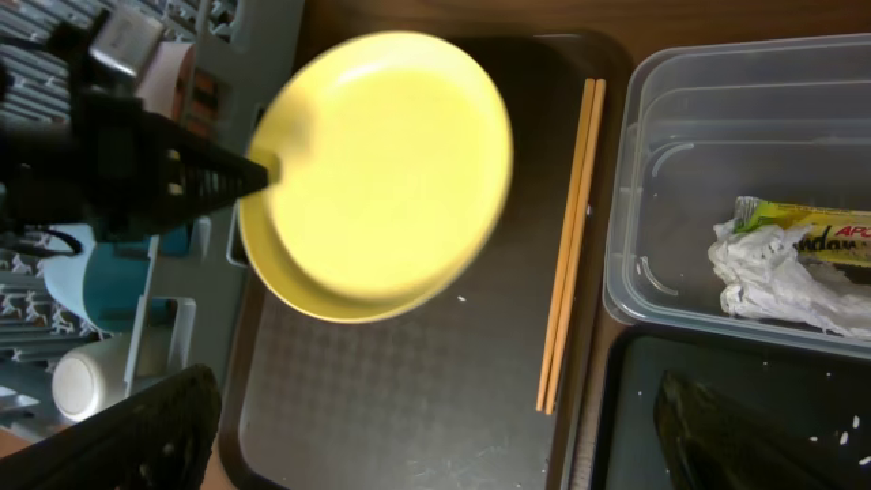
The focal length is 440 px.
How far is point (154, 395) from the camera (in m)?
0.08
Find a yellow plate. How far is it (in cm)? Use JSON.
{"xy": [383, 142], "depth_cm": 30.1}
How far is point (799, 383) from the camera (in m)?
0.25
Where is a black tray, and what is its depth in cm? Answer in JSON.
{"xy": [385, 403], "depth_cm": 34.5}
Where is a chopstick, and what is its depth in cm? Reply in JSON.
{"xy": [566, 300], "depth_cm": 30.3}
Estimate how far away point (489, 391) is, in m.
0.32
